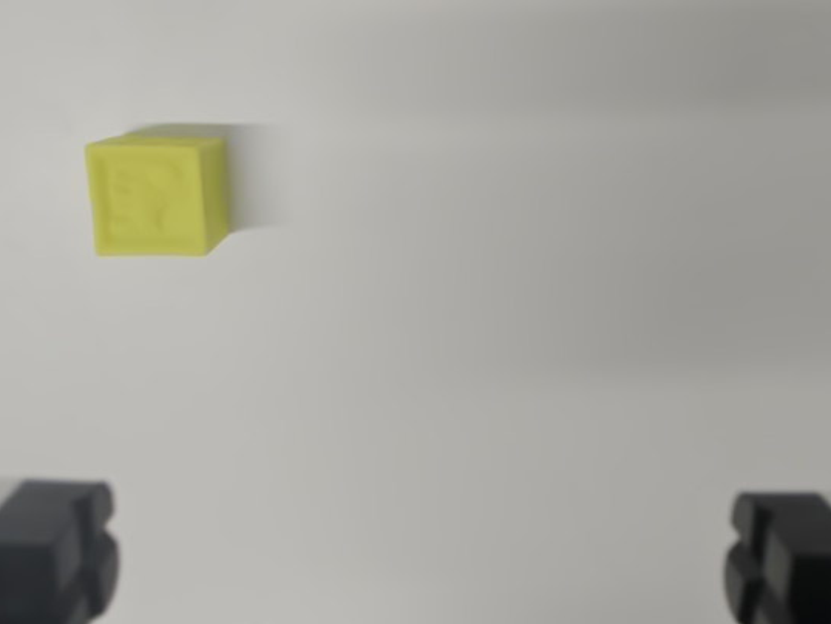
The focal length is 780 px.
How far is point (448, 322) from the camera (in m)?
0.46
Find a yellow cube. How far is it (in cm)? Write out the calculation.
Location: (158, 187)
Opposite edges: (91, 195), (226, 195)
Size in pixels = 226 − 91 = 135 px
Actual size ≈ 6.5 cm
Depth = focal length × actual size ÷ size in pixels = 780 × 6.5 ÷ 135 = 37.6 cm
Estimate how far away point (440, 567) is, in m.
0.50
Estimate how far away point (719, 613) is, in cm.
51.3
